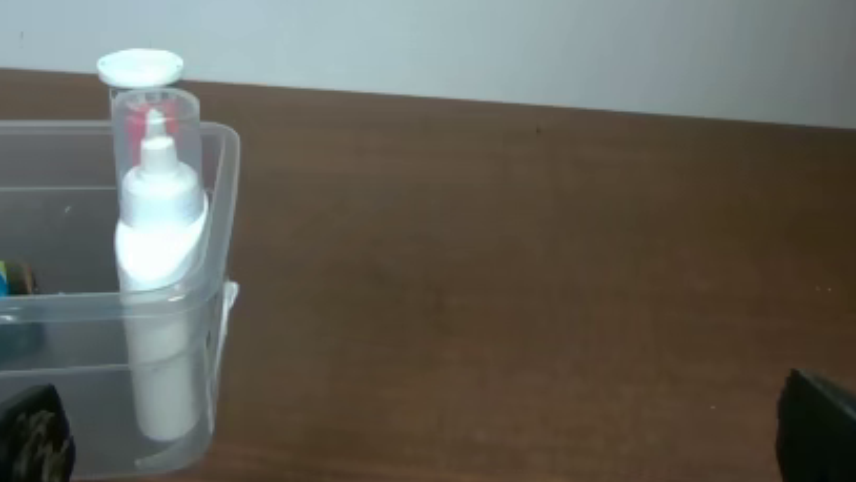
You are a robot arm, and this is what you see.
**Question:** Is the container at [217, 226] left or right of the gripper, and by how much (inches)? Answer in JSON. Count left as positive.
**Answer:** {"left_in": 2.7}

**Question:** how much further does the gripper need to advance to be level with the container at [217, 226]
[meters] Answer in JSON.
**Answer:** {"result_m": 0.153}

